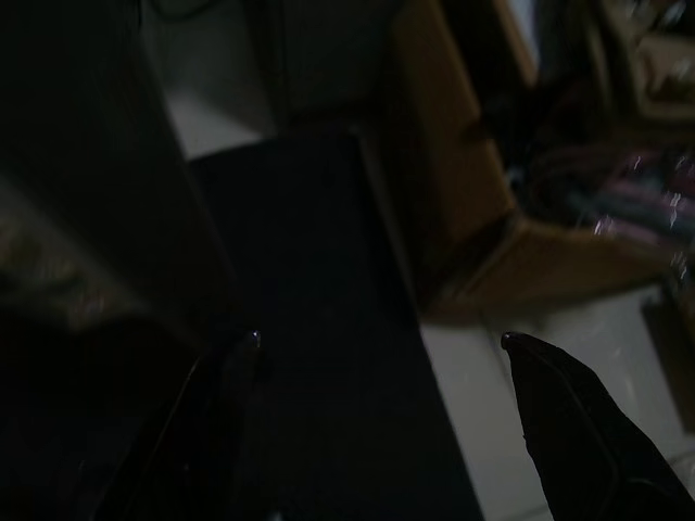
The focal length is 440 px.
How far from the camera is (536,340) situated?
0.332ft

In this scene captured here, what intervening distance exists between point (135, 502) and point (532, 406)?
0.252 feet

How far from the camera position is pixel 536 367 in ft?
0.306

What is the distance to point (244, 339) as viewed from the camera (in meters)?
0.106

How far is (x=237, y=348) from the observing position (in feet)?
0.319

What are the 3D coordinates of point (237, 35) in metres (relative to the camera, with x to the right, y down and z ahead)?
(-0.216, -0.429, 0.850)

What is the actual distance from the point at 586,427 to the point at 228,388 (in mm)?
66

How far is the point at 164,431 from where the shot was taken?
0.074 meters

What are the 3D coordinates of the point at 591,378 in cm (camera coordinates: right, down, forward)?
(4.7, 2.4, 8.4)

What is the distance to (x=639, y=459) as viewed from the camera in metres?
0.068

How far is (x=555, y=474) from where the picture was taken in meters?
0.082

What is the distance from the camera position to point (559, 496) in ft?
0.263

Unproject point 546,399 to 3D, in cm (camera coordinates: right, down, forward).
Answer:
(4.0, 2.9, 8.8)

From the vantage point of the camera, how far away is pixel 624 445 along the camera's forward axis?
7.0 centimetres
